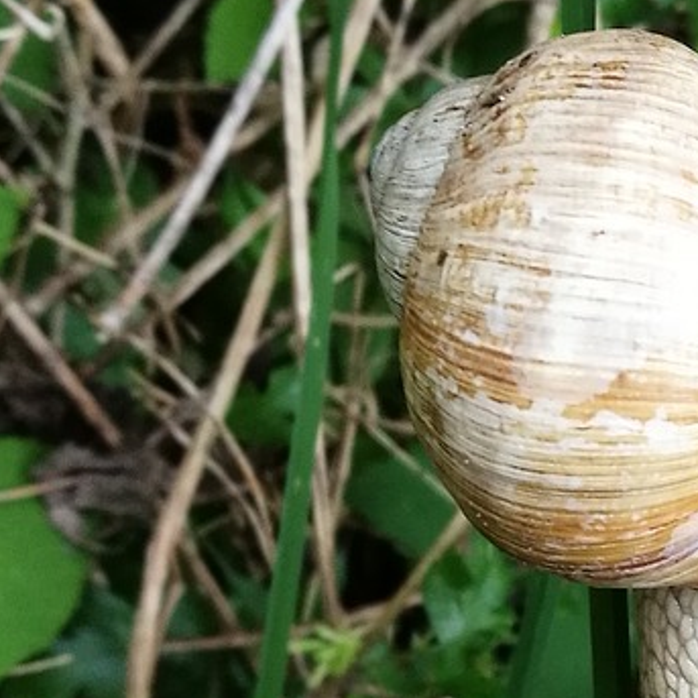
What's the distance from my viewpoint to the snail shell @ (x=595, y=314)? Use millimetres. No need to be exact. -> 142 millimetres
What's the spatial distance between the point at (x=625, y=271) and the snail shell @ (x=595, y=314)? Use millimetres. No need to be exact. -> 4 millimetres
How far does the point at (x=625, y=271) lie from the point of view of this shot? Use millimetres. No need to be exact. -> 142 millimetres
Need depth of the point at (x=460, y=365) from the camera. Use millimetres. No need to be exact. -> 144 millimetres
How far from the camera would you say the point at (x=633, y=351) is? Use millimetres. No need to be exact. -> 142 millimetres
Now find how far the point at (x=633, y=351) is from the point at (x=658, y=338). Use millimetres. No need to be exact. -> 2 millimetres
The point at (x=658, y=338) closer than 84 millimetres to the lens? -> no
